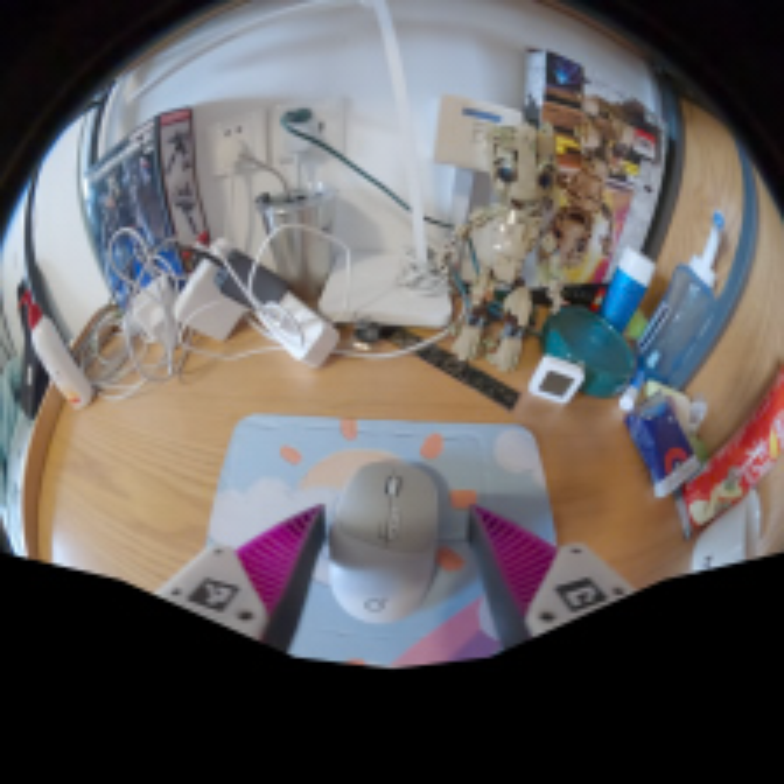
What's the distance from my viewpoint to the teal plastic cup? 298 mm.
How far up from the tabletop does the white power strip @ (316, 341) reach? 50 mm.
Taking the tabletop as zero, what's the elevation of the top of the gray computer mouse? 58 mm.
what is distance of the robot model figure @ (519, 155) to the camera 187 mm.
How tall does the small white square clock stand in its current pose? 48 mm.
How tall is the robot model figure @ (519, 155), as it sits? 218 mm.
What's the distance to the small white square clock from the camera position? 264 mm.
